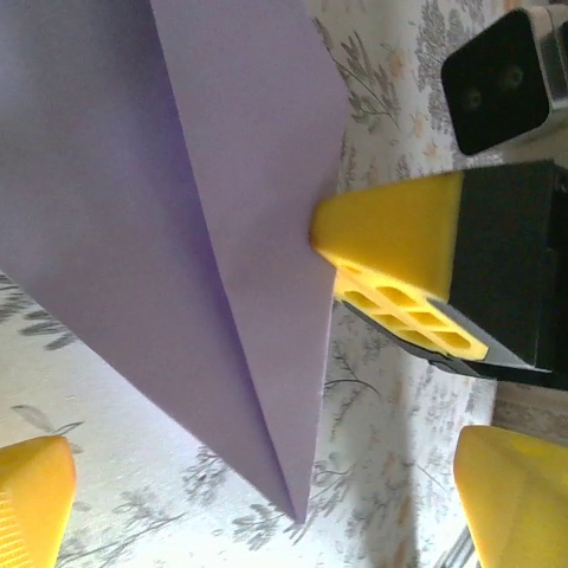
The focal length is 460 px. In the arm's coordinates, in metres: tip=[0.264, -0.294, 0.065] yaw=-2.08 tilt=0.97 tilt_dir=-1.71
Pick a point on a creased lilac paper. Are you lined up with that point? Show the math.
Creased lilac paper: pixel (73, 188)
Going straight down, the gripper lands at: (114, 400)
Error right in the image ~ -0.010 m
Error up in the image ~ 0.054 m
Image right, in the arm's axes = (cos(yaw), sin(yaw)) = (cos(-2.08), sin(-2.08)) = (-0.487, -0.873)
Image up, in the arm's axes = (-sin(yaw), cos(yaw)) = (0.873, -0.487)
Move = error right * image right + error up * image up = -0.010 * (-0.487, -0.873) + 0.054 * (0.873, -0.487) = (0.052, -0.018) m
New position = tip + move = (0.264, -0.294) + (0.052, -0.018) = (0.316, -0.312) m
Distance to move = sqrt(0.052**2 + (-0.018)**2) = 0.055 m
Lined up (within 0.02 m)? 0.055 >= 0.02, so no
